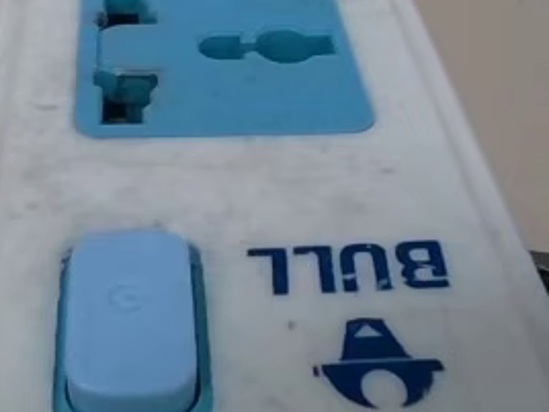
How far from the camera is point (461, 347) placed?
0.069m

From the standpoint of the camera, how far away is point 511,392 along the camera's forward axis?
0.067 meters

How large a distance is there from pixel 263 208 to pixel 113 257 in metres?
0.015

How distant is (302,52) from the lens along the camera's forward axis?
0.097 m

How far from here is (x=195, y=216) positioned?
74 millimetres

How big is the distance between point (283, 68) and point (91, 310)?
39 mm

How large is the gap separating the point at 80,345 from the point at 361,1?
0.060 m

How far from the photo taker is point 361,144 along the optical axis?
0.273ft

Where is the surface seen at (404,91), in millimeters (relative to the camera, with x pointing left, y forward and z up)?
(-14, 91, 13)

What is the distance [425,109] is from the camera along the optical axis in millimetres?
90

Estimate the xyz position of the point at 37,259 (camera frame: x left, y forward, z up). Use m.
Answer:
(0.021, 0.069, -0.005)

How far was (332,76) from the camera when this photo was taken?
0.091 meters

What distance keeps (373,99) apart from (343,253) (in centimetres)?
2.3

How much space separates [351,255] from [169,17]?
3.9cm

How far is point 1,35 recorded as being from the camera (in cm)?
9.3

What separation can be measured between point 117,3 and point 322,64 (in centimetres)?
2.8

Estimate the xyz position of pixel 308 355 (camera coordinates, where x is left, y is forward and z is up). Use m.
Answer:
(-0.003, 0.067, -0.012)

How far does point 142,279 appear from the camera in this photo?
6.6cm
